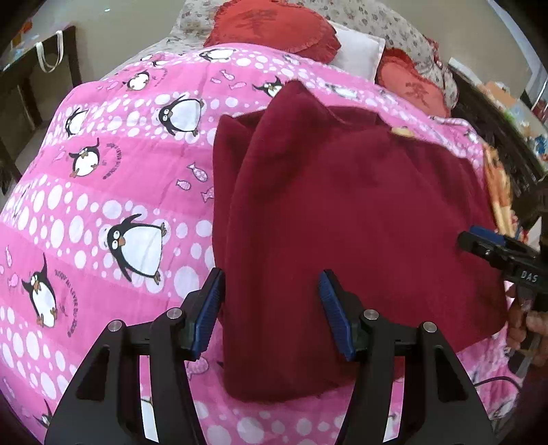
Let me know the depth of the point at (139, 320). 4.5 inches
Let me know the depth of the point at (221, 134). 5.7 inches
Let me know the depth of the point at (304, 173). 5.9 inches
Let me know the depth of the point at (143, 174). 6.3 inches
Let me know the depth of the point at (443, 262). 5.7 inches
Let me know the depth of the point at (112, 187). 5.7 inches
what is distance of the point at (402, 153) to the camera 7.6 inches
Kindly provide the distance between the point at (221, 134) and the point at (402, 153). 7.5 inches
